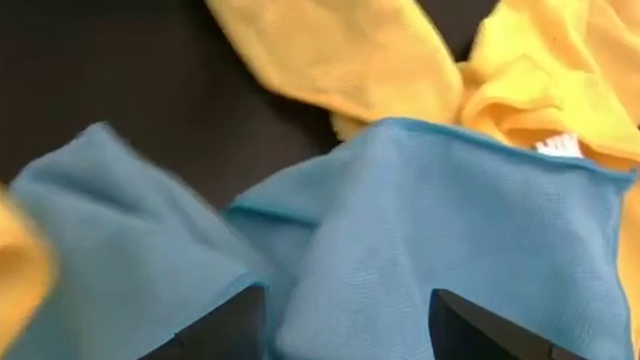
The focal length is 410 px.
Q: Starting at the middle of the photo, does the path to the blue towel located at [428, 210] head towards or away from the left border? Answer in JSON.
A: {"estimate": "away from"}
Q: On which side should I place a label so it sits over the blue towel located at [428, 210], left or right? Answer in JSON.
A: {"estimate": "right"}
